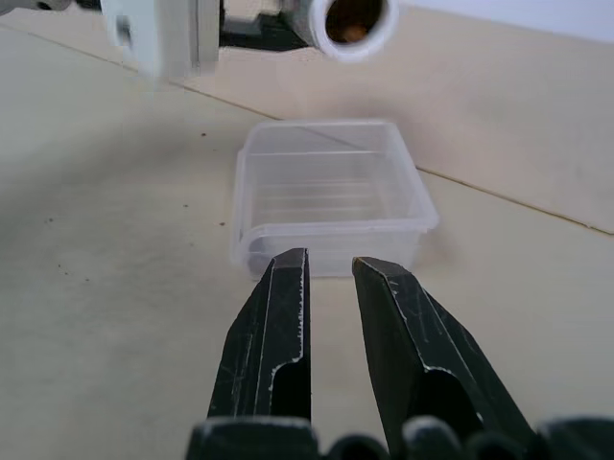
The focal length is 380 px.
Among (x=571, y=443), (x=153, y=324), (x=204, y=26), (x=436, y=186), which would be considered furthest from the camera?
(x=436, y=186)

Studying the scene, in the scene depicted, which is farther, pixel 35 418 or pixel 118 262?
pixel 118 262

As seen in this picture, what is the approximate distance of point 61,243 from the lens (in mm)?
231

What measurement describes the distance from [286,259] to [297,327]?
2.3cm

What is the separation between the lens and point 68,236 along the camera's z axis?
0.236m

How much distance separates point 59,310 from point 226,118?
0.688 feet

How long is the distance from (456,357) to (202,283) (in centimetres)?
16.7

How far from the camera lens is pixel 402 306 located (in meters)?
0.070

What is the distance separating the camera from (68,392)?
162 millimetres

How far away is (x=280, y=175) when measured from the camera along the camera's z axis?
27.3 centimetres

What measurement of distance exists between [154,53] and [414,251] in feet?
0.540

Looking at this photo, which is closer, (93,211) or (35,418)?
(35,418)

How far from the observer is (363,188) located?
266 mm

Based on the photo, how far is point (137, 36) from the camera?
132 millimetres

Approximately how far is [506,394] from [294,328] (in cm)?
3.5

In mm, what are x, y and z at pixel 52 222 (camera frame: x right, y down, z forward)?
(-164, -4, 244)

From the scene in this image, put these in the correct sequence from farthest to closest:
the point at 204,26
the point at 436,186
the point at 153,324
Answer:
1. the point at 436,186
2. the point at 153,324
3. the point at 204,26

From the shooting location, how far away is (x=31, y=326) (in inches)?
7.37

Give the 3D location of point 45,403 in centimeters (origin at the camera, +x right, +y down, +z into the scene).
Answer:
(-11.0, 7.4, 15.9)

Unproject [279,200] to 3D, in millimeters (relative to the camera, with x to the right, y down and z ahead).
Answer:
(-16, -19, 254)

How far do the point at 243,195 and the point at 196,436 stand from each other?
21.4 cm

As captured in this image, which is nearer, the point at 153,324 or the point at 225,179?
the point at 153,324

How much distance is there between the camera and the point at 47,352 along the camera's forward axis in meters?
0.177
